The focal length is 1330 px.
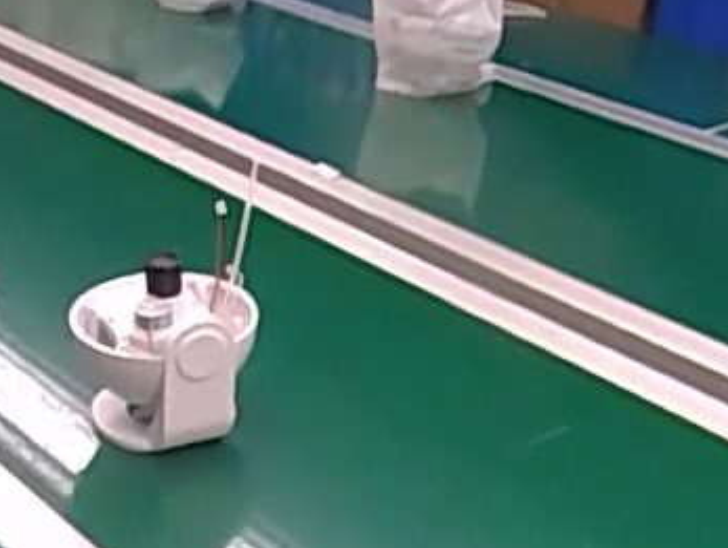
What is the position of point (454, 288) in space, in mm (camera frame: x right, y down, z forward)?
(78, 13, 1156)

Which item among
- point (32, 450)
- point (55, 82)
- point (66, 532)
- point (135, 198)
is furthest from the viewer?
point (55, 82)

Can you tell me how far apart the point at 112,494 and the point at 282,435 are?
0.387ft

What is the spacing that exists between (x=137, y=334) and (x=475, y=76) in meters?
0.86

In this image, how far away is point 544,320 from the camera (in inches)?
43.30

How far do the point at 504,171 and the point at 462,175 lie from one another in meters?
0.15

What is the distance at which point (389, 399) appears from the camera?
90.4 cm

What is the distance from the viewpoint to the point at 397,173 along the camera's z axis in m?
1.63

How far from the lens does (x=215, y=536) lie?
0.85 m

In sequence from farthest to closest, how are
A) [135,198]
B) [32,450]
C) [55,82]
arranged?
[55,82], [135,198], [32,450]

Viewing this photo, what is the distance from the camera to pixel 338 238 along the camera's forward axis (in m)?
1.20

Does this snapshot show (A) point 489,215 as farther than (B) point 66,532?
Yes

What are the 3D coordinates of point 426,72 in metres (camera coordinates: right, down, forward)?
(0.073, -0.234, 1.548)

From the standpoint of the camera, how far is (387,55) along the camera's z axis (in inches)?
61.27

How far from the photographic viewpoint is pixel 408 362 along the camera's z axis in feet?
3.16

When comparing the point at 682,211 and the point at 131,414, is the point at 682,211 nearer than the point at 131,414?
No

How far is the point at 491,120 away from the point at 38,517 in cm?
100.6

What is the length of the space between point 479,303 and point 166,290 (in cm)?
37.6

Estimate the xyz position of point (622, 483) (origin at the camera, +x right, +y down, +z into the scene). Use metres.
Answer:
(0.168, 0.137, 0.879)

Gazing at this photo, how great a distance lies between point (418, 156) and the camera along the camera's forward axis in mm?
1606

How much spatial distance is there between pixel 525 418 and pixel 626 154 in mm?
847

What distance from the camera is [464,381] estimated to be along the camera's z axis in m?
0.95
